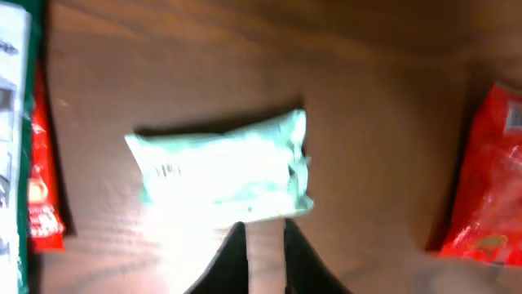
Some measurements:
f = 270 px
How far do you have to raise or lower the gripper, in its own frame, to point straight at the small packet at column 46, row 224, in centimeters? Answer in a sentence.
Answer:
For the arm to point straight at the small packet at column 46, row 224, its up/down shift in gripper coordinates is 6.7 centimeters down.
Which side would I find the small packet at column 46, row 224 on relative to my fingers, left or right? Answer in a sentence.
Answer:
The lateral correction needed for the small packet at column 46, row 224 is to the left.
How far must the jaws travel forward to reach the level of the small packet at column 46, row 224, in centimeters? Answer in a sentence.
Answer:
Ignoring sideways offset, the small packet at column 46, row 224 is ahead of the fingertips along the gripper's axis by 8.4 centimeters.
